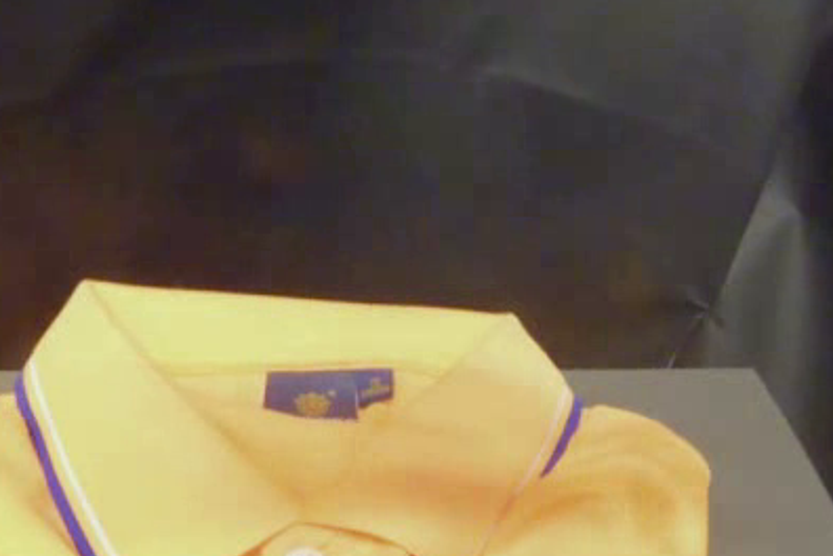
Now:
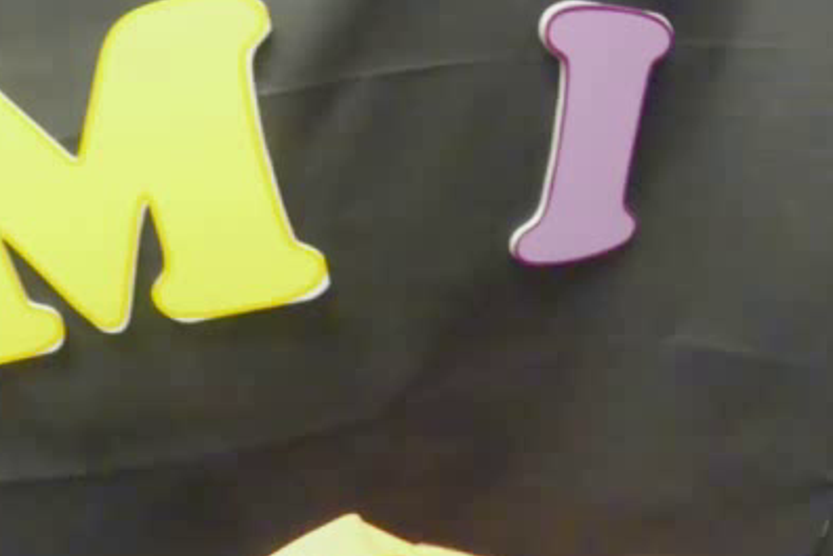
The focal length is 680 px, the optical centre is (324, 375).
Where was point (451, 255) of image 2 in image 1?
out of view
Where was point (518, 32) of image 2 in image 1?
out of view
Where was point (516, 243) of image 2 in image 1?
out of view
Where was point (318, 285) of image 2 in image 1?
out of view
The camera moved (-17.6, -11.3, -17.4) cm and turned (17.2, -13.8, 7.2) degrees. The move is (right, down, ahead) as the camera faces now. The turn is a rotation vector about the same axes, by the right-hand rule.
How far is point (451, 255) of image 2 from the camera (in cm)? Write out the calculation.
Same point in image 1: out of view, so can't triangulate
Estimated depth: about 58.5 cm
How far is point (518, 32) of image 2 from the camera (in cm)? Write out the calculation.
Same point in image 1: out of view, so can't triangulate
Estimated depth: about 47.2 cm
